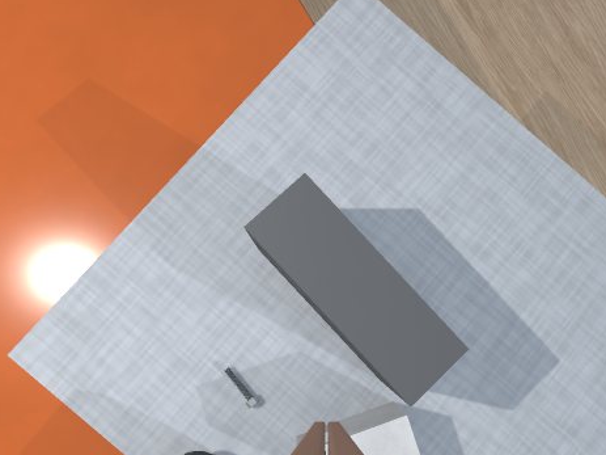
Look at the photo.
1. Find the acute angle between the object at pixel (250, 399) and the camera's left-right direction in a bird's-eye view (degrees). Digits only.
51
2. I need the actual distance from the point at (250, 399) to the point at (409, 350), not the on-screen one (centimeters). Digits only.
15
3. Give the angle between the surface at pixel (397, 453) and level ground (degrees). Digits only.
0
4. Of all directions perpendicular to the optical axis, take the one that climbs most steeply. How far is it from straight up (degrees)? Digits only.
81
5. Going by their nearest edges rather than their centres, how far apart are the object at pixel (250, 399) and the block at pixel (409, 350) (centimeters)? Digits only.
8
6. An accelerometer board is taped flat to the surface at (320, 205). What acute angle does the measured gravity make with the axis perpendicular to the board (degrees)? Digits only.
0
